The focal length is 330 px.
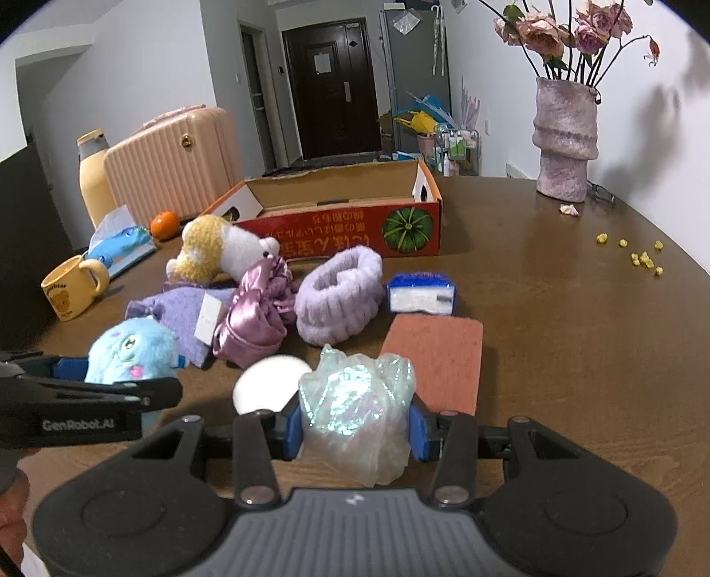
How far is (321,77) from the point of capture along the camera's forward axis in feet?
12.149

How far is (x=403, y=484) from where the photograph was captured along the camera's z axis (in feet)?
0.567

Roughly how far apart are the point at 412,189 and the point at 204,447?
1.821ft

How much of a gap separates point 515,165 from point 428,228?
1263mm

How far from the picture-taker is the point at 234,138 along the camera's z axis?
2.065 ft

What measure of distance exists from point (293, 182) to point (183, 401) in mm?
441

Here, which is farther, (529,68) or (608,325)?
(529,68)

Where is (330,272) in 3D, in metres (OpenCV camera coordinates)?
(-0.023, -0.043, 0.291)

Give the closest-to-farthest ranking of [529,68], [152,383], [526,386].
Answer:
[152,383]
[526,386]
[529,68]

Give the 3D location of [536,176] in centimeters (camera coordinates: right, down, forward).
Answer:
(70.8, -56.5, 106.8)

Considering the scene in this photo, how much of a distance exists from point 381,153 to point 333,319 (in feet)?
15.290

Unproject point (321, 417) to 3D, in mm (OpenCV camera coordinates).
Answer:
(-12, 35, 116)

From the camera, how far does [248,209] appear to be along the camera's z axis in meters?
0.542

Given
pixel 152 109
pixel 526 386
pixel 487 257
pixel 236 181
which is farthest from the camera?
pixel 152 109

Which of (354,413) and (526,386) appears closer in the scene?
(354,413)

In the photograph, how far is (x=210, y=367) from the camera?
282mm

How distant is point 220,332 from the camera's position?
26.2 cm

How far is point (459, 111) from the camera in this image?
216.0cm

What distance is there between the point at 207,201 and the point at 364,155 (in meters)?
4.341

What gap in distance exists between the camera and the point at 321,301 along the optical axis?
0.833 ft

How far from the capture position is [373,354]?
27.4 centimetres

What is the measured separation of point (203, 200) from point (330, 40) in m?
4.517

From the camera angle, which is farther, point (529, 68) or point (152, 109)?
point (152, 109)
